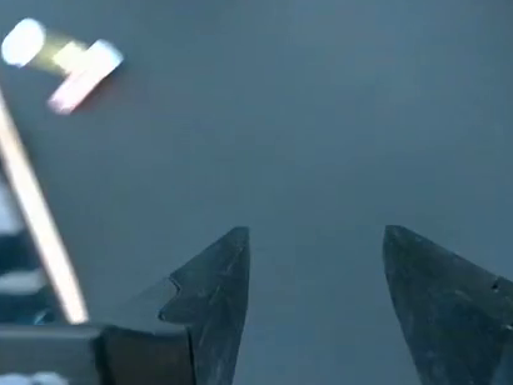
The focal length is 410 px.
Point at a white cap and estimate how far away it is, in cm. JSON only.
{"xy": [23, 43], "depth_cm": 33.1}
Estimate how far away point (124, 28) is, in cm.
37.6
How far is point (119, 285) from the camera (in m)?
0.377
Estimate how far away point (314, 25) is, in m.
0.327
